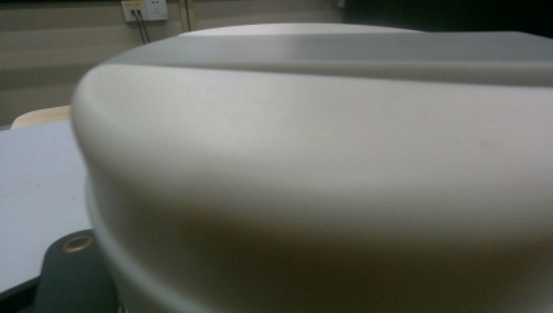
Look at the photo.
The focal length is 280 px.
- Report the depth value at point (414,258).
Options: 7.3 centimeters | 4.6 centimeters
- 4.6 centimeters
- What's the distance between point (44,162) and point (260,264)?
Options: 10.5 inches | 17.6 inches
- 10.5 inches
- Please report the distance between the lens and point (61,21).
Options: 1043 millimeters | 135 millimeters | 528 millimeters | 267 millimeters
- 1043 millimeters
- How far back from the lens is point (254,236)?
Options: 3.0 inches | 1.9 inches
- 1.9 inches
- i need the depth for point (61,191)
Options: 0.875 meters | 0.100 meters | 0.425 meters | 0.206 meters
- 0.206 meters
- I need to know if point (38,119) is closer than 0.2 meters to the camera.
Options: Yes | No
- No
